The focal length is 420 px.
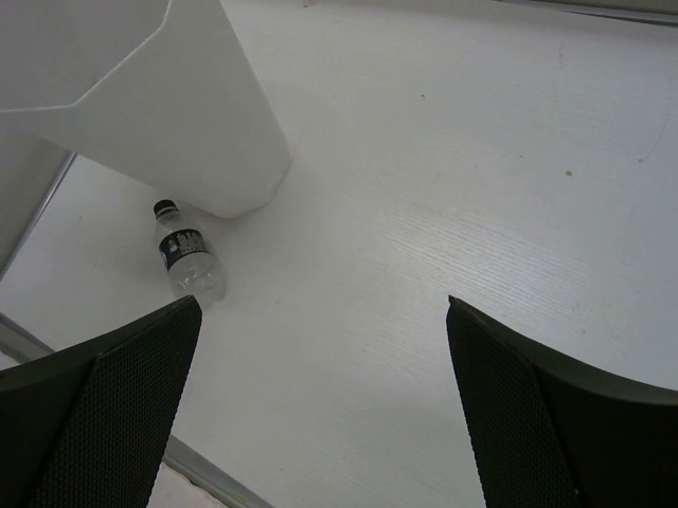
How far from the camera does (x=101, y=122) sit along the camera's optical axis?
312 millimetres

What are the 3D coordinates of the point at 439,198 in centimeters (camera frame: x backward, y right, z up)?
(-50.4, 12.1, 7.5)

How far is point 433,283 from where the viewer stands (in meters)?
0.477

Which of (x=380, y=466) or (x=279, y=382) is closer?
(x=380, y=466)

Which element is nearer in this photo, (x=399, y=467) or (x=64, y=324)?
(x=399, y=467)

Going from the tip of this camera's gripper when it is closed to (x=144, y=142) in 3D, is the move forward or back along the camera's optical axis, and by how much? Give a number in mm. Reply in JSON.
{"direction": "forward", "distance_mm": 202}

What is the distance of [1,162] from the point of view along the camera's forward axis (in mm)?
659

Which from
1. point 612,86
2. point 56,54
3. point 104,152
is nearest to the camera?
point 104,152

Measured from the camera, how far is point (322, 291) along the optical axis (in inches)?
20.06

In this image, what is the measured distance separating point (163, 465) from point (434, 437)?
32.7 cm

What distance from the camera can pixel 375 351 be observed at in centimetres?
47.3

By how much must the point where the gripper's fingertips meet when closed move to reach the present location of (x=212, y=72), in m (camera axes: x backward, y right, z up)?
(-0.207, -0.103, 0.179)

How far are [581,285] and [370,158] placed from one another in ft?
0.949

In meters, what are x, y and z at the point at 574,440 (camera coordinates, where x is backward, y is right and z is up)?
(-0.068, 0.039, -0.030)

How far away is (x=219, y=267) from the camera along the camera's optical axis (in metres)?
0.536

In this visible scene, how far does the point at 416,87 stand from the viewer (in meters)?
0.554

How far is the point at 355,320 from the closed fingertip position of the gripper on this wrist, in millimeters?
345

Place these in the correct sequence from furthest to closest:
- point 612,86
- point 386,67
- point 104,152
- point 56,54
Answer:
point 386,67 → point 612,86 → point 56,54 → point 104,152

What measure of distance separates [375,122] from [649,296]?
375mm

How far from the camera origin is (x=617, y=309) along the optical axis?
1.384ft

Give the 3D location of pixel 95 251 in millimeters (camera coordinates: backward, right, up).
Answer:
(-619, -366, 14)

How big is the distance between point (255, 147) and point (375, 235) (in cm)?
17.5

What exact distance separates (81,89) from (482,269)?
48.4cm

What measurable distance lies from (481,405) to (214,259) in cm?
46.5

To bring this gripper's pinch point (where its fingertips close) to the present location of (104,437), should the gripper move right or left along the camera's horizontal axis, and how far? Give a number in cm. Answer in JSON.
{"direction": "left", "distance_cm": 4.6}

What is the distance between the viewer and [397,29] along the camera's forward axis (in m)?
0.588

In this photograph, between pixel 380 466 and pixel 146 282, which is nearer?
pixel 380 466
